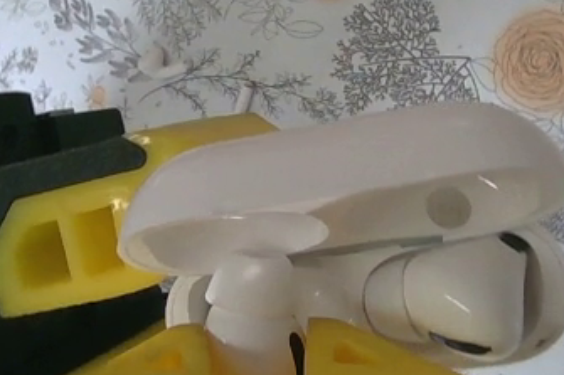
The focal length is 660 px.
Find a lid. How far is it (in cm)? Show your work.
Pixel: (450, 170)
Edges: (126, 215), (563, 156)
Span in pixels = sqrt((563 - 126)**2 + (215 - 156)**2) = 441 px
Real span ~ 5.6 cm
Depth = focal length * real span / span in pixels = 660 * 5.6 / 441 = 8.4 cm
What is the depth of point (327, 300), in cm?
9.3
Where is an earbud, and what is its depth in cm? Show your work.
Pixel: (453, 295)
Edges: (366, 286), (524, 299)
Span in pixels = sqrt((524 - 366)**2 + (299 - 286)**2) = 159 px
Real span ~ 2.1 cm
Depth = focal length * real span / span in pixels = 660 * 2.1 / 159 = 8.7 cm
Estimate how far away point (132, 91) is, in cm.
38.5
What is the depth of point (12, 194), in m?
0.11
